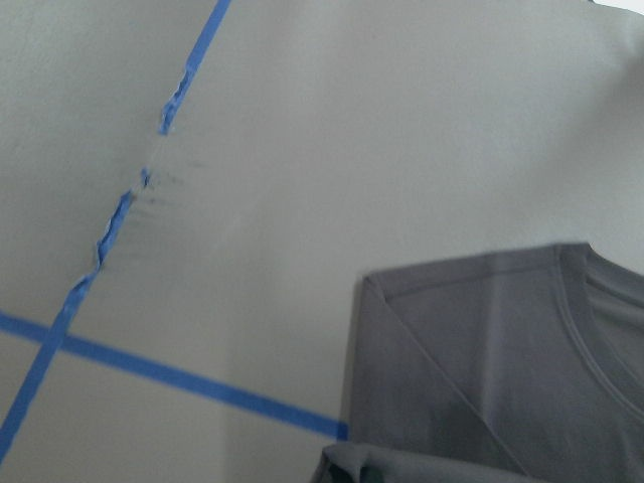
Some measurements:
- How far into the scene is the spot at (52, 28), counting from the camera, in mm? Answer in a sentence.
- In camera coordinates, the spot at (52, 28) has a depth of 341 millimeters.
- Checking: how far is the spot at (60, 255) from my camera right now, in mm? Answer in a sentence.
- From where the picture was taken, the spot at (60, 255) is about 285 millimeters away.
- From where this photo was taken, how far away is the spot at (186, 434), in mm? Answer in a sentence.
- The range from the camera to the spot at (186, 434) is 260 millimeters.
